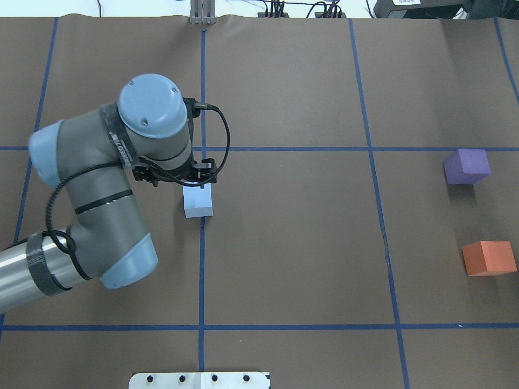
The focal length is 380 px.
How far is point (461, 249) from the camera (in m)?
0.819
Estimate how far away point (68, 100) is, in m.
0.939
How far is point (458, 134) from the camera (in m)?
0.927
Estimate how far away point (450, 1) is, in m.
1.133
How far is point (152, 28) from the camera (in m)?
1.027
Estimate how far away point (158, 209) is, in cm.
84.9
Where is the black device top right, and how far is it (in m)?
(384, 9), 1.154 m
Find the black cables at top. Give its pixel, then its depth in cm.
(273, 9), 114.0 cm
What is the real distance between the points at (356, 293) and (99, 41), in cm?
89.2
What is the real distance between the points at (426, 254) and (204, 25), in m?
0.789
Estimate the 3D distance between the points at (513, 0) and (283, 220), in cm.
105.4
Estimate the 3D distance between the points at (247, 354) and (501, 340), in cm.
51.6
